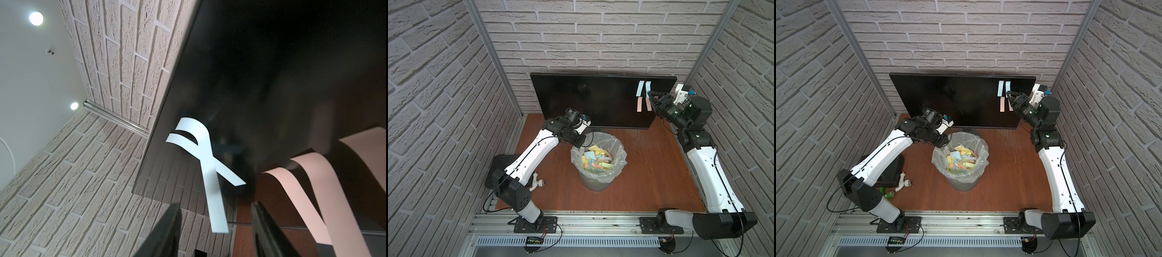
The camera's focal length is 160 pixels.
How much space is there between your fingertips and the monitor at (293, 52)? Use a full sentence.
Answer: The gap between the jaw tips and the monitor at (293, 52) is about 9 centimeters.
